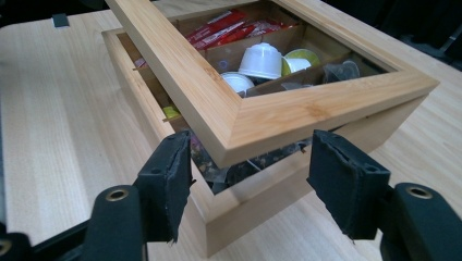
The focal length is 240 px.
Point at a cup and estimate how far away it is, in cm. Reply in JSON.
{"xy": [262, 59], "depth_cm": 23.7}
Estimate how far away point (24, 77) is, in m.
0.300
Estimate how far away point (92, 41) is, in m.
0.361
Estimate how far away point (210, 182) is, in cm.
15.6
